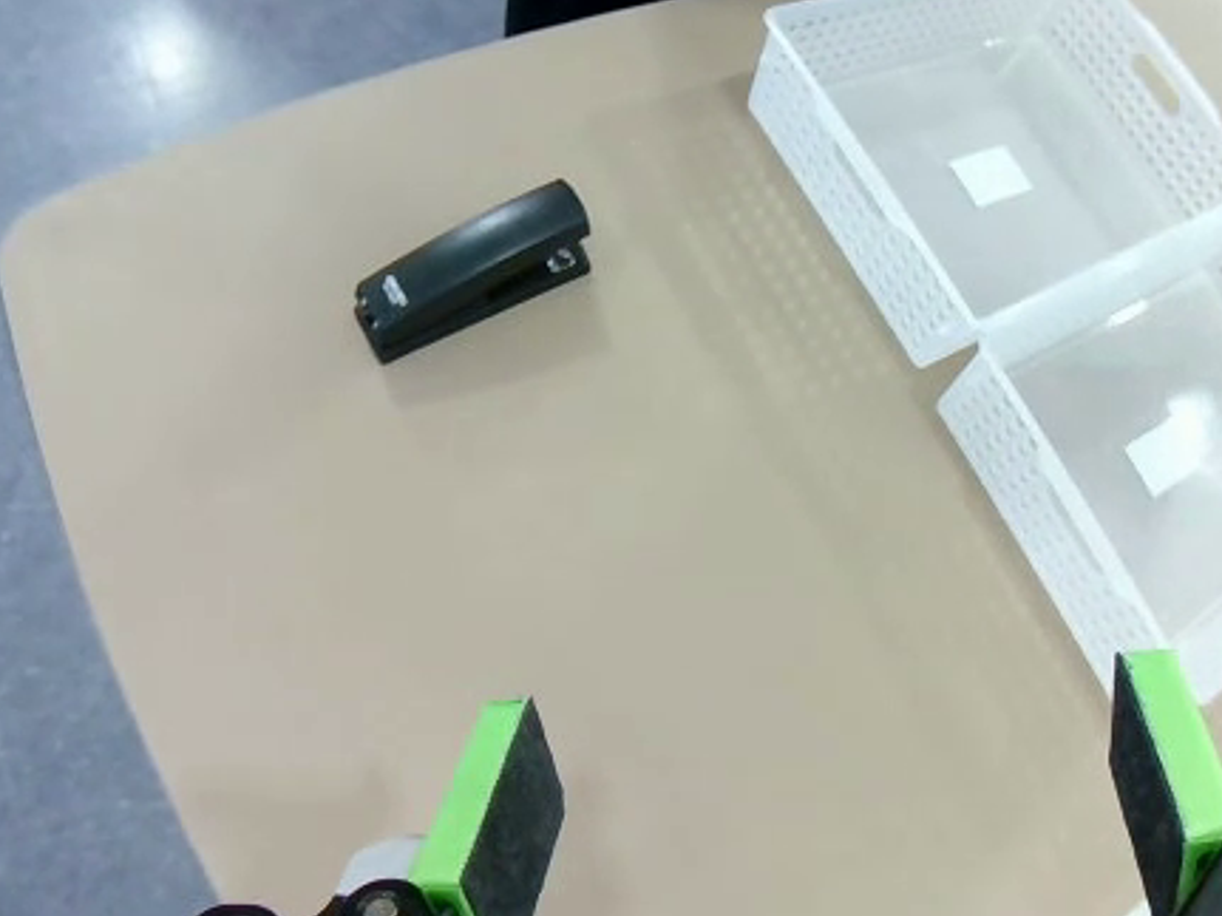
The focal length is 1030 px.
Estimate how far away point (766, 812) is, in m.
0.449
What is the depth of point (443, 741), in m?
0.420
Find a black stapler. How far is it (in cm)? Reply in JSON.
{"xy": [520, 250], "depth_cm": 46.8}
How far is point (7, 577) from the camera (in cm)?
113.4
